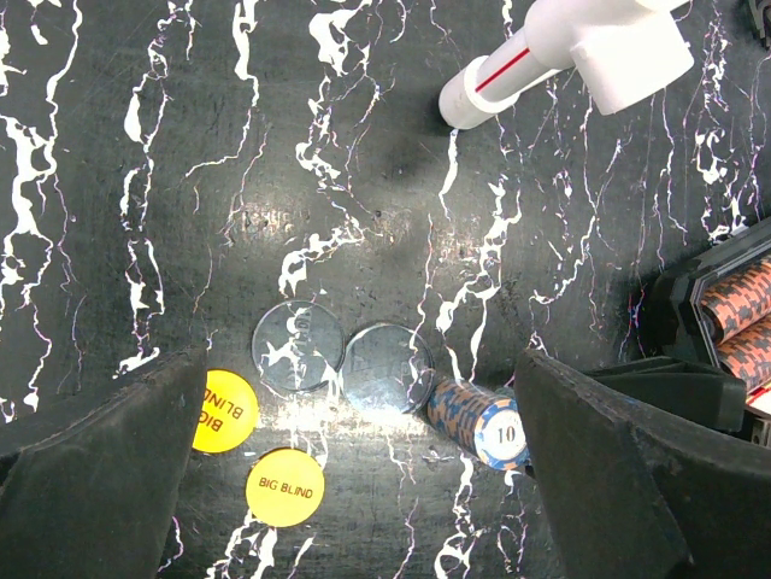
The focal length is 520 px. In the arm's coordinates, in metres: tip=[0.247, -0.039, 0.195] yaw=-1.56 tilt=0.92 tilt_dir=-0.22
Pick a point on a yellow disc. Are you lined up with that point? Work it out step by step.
Yellow disc: at (284, 487)
Where the gripper would land if lowered vertically: (279, 325)
Gap right in the picture ≈ 0.004 m
Gap up in the picture ≈ -0.100 m
Picture right, in the arm's axes = (cos(yaw), sin(yaw)) = (cos(-1.56), sin(-1.56)) = (0.011, -1.000)
Picture up, in the arm's axes = (-sin(yaw), cos(yaw)) = (1.000, 0.011)
Move = gap right * picture right + gap up * picture up = 0.004 * (0.011, -1.000) + (-0.100) * (1.000, 0.011) = (-0.100, -0.005) m
Target = tip + move = (0.247, -0.039) + (-0.100, -0.005) = (0.147, -0.044) m
Length of the move = sqrt((-0.100)^2 + (-0.005)^2) = 0.100 m
Lined up (within 0.02 m)? 0.100 >= 0.02, so no
